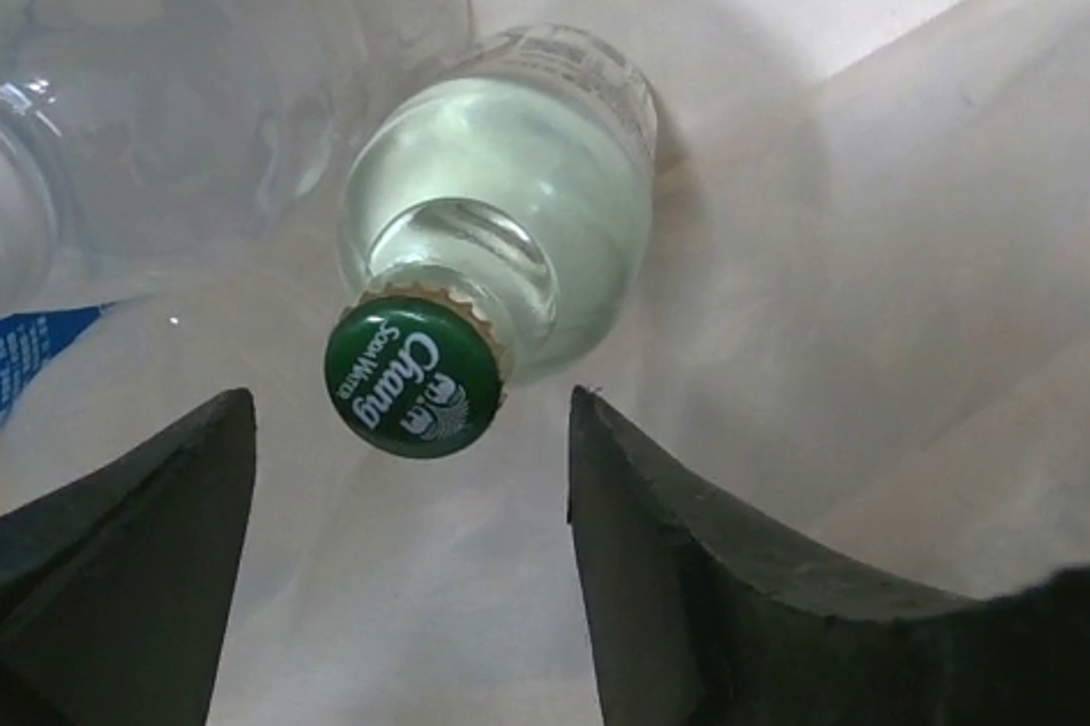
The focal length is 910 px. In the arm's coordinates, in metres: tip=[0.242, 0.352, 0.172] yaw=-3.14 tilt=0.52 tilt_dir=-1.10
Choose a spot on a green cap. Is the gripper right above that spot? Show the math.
Green cap: at (413, 381)
Going straight down, the gripper lands at: (407, 408)
Error right in the picture ~ 0.004 m
Error up in the picture ~ 0.013 m
Picture right, in the arm's axes = (cos(yaw), sin(yaw)) = (cos(-3.14), sin(-3.14)) = (-1.000, -0.002)
Picture up, in the arm's axes = (-sin(yaw), cos(yaw)) = (0.002, -1.000)
Move = error right * picture right + error up * picture up = 0.004 * (-1.000, -0.002) + 0.013 * (0.002, -1.000) = (-0.004, -0.013) m
Target = tip + move = (0.242, 0.352) + (-0.004, -0.013) = (0.238, 0.339) m
Distance to move = sqrt((-0.004)**2 + (-0.013)**2) = 0.014 m
Lined up (within 0.02 m)? 0.014 < 0.02, so yes
